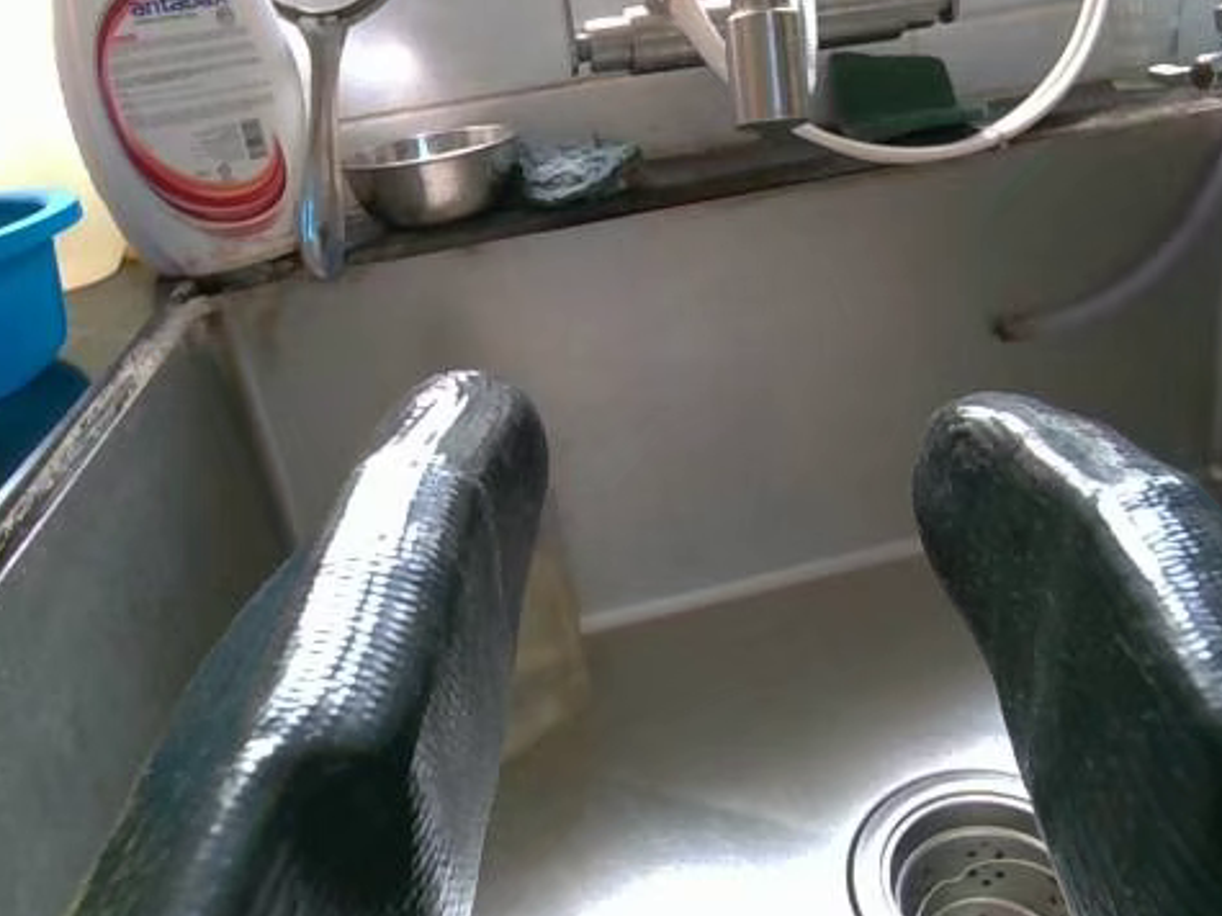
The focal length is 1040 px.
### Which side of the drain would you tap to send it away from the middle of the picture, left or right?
Left

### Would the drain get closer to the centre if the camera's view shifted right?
Yes

